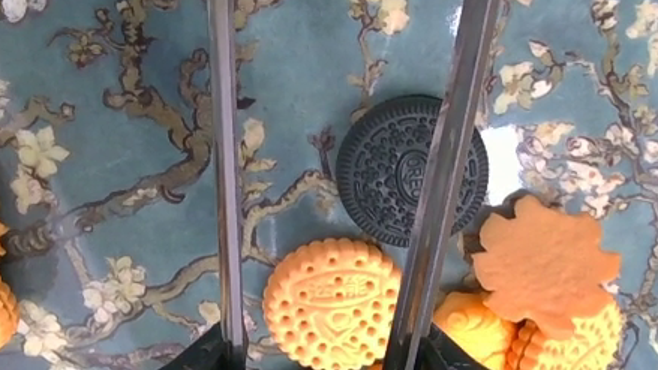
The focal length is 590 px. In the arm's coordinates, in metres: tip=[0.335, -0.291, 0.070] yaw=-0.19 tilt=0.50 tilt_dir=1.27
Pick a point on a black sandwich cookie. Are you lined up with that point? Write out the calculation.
Black sandwich cookie: pixel (408, 170)
Where the gripper would land: (317, 270)
Gap right in the picture ≈ 0.027 m
Gap up in the picture ≈ 0.032 m
Picture right, in the arm's axes = (cos(yaw), sin(yaw)) = (cos(-0.19), sin(-0.19)) = (0.982, -0.189)
Picture up, in the arm's axes = (-sin(yaw), cos(yaw)) = (0.189, 0.982)
Move = gap right · picture right + gap up · picture up = 0.027 · (0.982, -0.189) + 0.032 · (0.189, 0.982) = (0.033, 0.026) m
New position = tip + move = (0.335, -0.291) + (0.033, 0.026) = (0.368, -0.265) m
Distance to move = √(0.033² + 0.026²) = 0.042 m
Lined up (within 0.02 m)? 0.042 ≥ 0.02, so no
